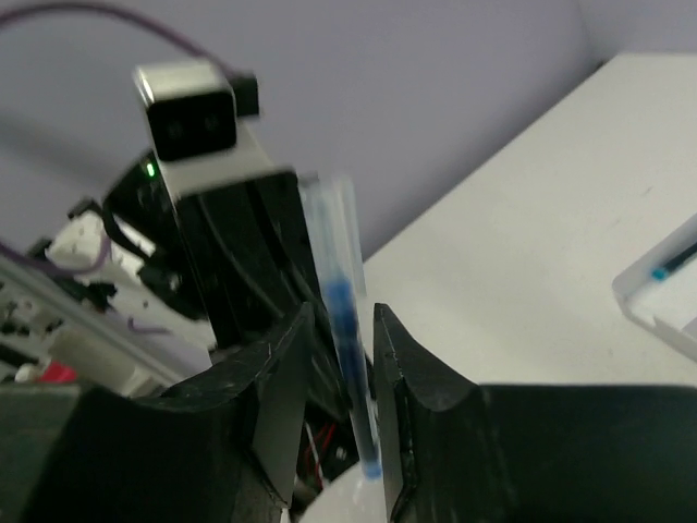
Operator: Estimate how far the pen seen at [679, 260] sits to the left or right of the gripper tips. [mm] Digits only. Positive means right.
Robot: 334
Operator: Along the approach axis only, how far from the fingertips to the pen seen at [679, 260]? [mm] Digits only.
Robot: 198
